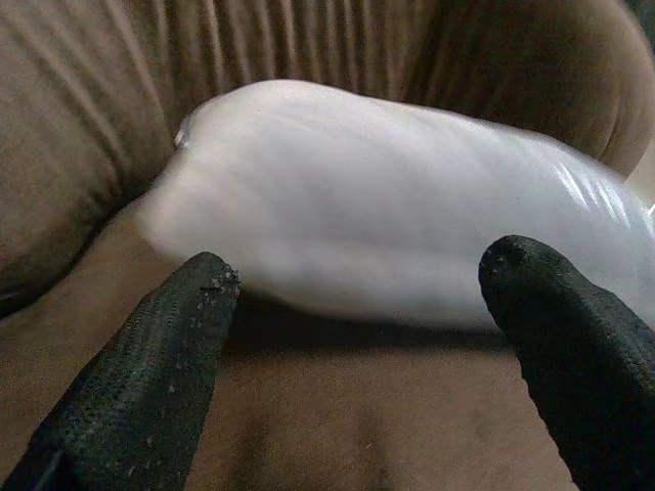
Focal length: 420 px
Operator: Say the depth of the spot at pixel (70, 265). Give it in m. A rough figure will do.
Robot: 0.34 metres
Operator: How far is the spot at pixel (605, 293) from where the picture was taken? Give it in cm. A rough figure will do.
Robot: 7 centimetres
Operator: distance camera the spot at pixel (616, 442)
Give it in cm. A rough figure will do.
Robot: 6 centimetres
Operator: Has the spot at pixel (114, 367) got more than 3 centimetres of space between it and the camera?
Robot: yes
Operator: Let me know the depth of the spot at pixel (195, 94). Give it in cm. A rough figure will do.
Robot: 46 centimetres
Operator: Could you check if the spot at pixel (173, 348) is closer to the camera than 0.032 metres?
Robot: no
